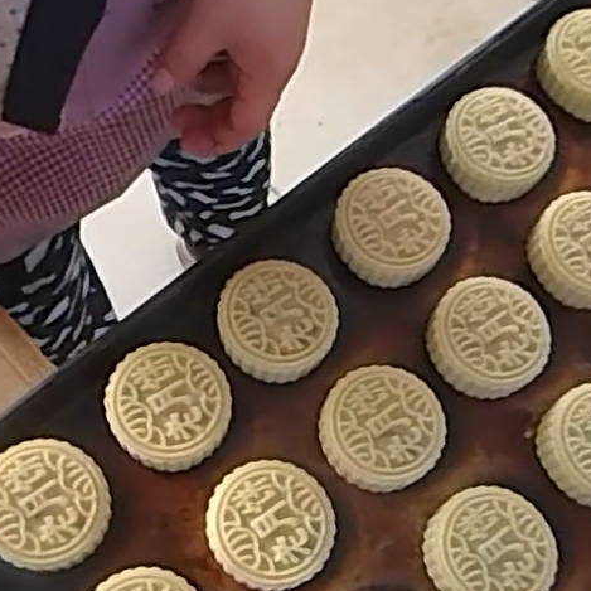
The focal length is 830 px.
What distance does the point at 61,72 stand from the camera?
443mm

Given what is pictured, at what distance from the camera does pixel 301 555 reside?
440 mm

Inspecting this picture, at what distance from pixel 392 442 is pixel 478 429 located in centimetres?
6.8

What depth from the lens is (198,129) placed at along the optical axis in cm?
50.1

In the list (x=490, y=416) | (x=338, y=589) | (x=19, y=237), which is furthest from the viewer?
(x=19, y=237)

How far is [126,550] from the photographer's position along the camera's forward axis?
456 mm

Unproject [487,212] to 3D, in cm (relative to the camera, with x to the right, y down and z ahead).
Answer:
(12.5, -5.2, 57.1)

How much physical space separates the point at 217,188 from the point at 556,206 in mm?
482

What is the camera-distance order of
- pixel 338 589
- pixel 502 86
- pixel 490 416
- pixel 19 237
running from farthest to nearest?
pixel 19 237 → pixel 502 86 → pixel 490 416 → pixel 338 589

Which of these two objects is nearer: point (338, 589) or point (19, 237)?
point (338, 589)

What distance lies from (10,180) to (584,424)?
408 mm

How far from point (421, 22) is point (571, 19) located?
0.976 meters

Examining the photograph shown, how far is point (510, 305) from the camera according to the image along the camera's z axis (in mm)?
518

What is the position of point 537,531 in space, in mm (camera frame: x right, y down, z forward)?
(137, 134, 466)

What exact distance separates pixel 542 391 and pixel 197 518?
0.228 meters

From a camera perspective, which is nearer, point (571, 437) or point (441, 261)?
point (571, 437)

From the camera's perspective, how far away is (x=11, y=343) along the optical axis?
2.154ft

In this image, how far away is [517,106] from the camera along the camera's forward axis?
573 mm

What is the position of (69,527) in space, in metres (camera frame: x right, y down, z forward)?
(-0.123, 0.126, 0.432)

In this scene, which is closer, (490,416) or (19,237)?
(490,416)

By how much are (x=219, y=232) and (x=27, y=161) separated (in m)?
0.506

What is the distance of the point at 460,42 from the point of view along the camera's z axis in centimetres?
149.9

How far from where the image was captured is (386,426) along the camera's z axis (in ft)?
1.564
